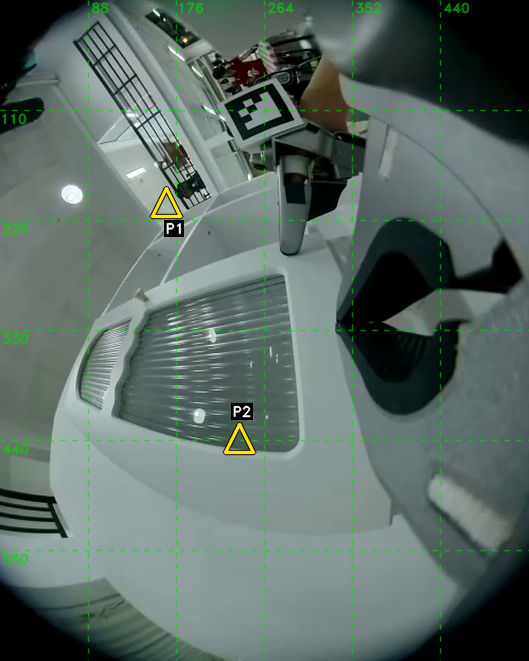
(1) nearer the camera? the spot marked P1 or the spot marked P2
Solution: The spot marked P2.
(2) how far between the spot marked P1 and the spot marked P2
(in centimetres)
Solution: My estimate is 613.0 centimeters.
